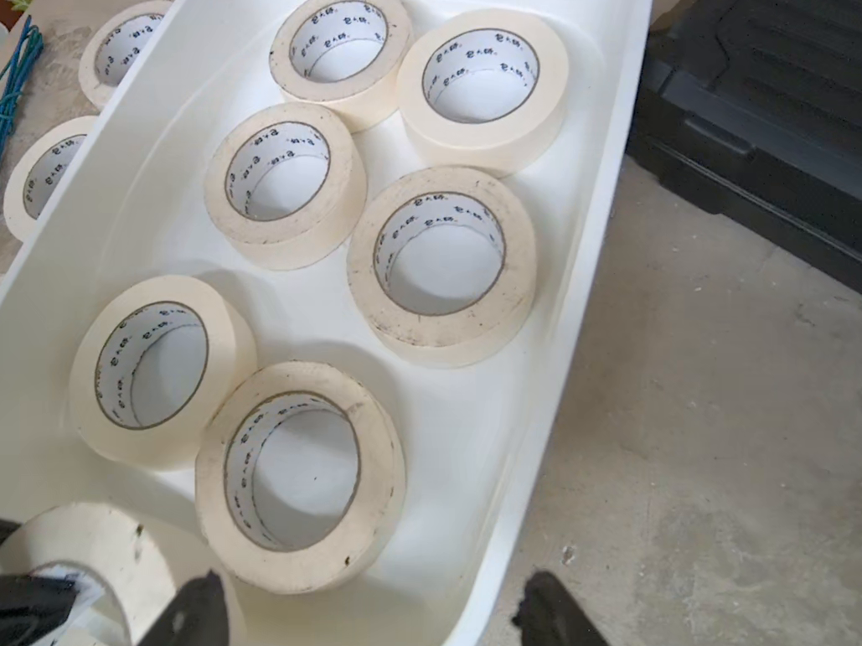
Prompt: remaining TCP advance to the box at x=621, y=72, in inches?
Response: around 10 inches

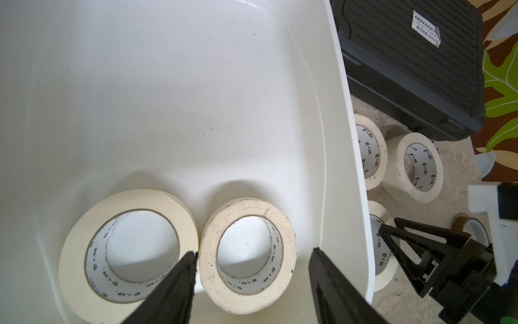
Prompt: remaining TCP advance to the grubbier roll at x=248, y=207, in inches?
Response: around 4 inches

